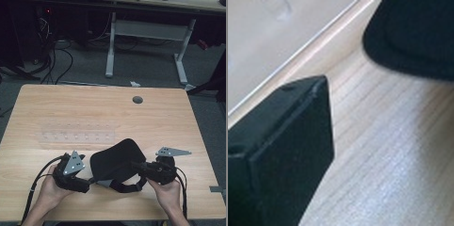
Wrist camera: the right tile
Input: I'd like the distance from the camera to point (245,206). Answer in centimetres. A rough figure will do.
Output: 8
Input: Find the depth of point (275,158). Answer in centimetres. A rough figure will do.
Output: 8
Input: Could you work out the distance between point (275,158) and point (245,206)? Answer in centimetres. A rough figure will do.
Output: 1
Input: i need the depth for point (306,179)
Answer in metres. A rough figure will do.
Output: 0.09
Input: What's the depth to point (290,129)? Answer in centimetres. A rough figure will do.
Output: 8
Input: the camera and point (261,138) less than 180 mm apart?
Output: yes
